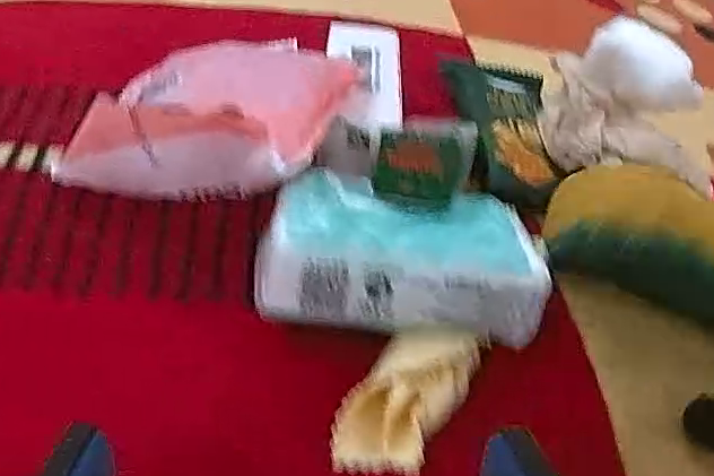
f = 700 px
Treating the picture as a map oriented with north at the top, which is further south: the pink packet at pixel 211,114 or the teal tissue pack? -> the teal tissue pack
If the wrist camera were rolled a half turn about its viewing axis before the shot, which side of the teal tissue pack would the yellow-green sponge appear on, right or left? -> left
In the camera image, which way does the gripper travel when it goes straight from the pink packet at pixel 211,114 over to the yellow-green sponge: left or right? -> right
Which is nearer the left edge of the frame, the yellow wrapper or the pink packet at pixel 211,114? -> the pink packet
